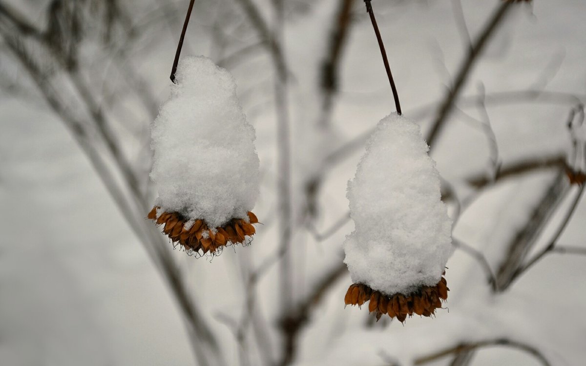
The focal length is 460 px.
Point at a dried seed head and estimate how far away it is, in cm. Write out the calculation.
Pixel: (399, 300)
Opposite edges: (344, 300), (447, 297)
Size in the image = √((447 − 344)² + (300 − 297)²) = 103 px
Real size ≈ 4.0 cm
Depth = focal length × real size ÷ size in the image = 460 × 4.0 ÷ 103 = 17.9 cm
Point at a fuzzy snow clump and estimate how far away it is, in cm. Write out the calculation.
Pixel: (396, 212)
Opposite edges: (395, 114), (398, 293)
Size in the image = √((398 − 395)² + (293 − 114)²) = 179 px
Real size ≈ 6.6 cm
Depth = focal length × real size ÷ size in the image = 460 × 6.6 ÷ 179 = 17.0 cm
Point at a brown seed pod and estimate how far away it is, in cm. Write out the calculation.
Pixel: (201, 227)
Opposite edges: (147, 217), (252, 234)
Size in the image = √((252 − 147)² + (234 − 217)²) = 106 px
Real size ≈ 4.3 cm
Depth = focal length × real size ÷ size in the image = 460 × 4.3 ÷ 106 = 18.7 cm
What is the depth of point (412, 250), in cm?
16.4
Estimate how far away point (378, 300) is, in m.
0.18
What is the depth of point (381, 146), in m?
0.17
